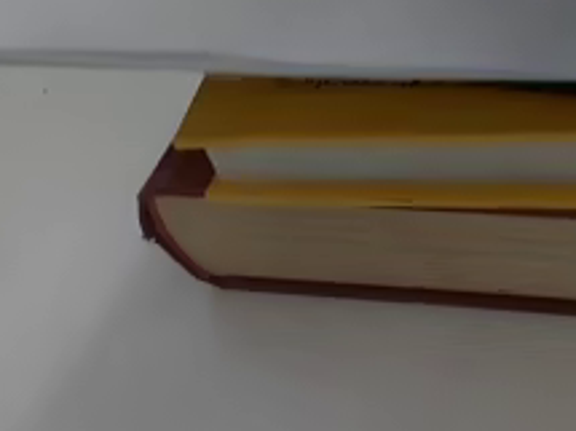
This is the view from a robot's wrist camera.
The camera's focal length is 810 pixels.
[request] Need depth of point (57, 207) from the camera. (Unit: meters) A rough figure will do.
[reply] Its depth is about 0.28 m.
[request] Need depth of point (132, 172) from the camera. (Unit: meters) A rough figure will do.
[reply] Its depth is about 0.28 m.
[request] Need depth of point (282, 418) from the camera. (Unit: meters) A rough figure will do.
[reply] Its depth is about 0.20 m.
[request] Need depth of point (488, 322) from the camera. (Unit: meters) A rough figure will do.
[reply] Its depth is about 0.20 m.
